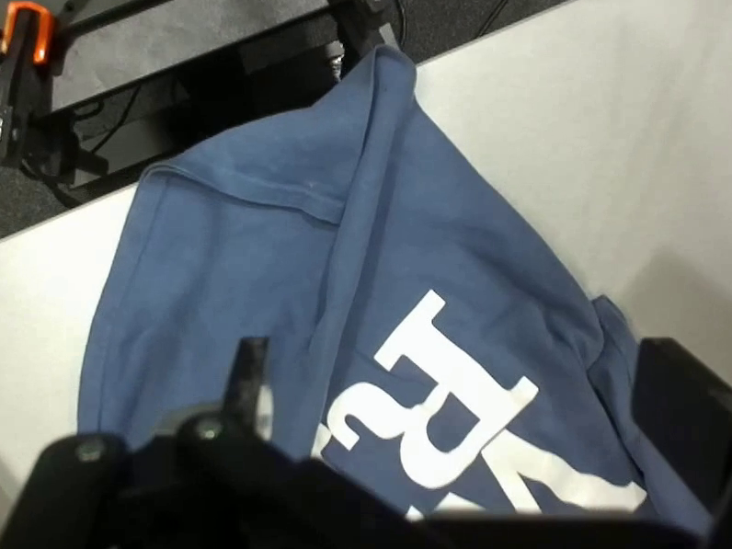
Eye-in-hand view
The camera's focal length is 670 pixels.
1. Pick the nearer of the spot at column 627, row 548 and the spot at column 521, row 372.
spot at column 627, row 548
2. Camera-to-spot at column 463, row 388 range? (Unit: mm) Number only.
491
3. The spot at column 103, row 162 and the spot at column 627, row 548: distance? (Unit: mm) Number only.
646
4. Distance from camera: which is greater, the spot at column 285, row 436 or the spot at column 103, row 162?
spot at column 103, row 162
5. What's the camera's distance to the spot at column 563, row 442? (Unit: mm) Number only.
490
